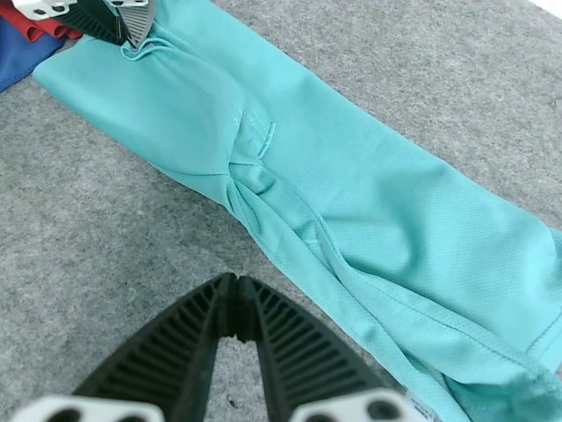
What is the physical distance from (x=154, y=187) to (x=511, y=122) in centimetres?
24.9

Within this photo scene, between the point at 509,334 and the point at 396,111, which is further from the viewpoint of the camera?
the point at 396,111

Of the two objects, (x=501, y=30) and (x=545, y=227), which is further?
(x=501, y=30)

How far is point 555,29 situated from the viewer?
1.077 feet

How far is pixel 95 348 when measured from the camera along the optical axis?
0.683ft

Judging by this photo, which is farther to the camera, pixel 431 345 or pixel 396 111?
pixel 396 111

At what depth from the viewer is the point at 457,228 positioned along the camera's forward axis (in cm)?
22.8

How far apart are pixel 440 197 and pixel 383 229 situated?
4.0 centimetres

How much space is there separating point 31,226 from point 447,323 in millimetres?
239

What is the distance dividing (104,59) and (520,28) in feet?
1.062

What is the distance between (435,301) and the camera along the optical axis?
211 millimetres

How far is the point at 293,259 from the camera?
217 millimetres

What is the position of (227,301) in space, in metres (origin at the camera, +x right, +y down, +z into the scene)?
(-0.014, 0.027, 0.115)

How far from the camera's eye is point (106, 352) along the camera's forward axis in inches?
8.18

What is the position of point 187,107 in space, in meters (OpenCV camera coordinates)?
(-0.055, -0.063, 0.252)

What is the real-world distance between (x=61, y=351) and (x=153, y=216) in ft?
0.283

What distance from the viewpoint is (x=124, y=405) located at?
7.2 cm

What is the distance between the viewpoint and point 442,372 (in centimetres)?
19.9

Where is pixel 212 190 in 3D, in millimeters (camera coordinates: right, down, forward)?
(-37, -10, 236)

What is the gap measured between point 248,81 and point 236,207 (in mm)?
92

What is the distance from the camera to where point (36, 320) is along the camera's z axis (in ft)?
0.698
